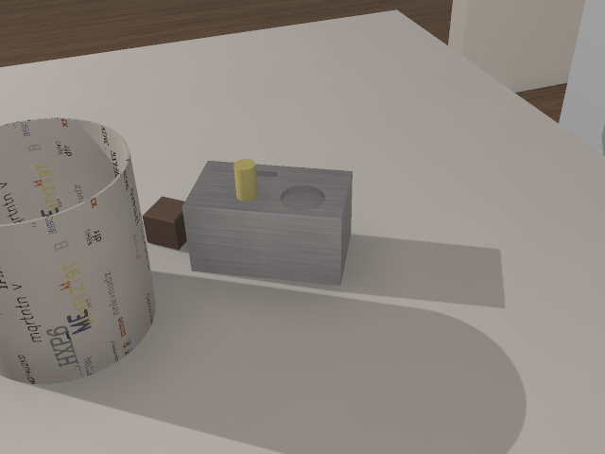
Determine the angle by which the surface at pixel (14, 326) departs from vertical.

roughly 1 deg

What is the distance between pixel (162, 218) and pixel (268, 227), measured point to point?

roughly 2.8 inches

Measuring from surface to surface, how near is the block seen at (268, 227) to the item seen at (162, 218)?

roughly 0.3 inches

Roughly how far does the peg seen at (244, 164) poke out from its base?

roughly 0.8 inches

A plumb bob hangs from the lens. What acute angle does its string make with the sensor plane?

roughly 36 deg

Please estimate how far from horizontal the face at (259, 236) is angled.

roughly 90 deg

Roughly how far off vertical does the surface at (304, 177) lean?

roughly 90 deg

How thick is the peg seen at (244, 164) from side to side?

roughly 0.4 inches

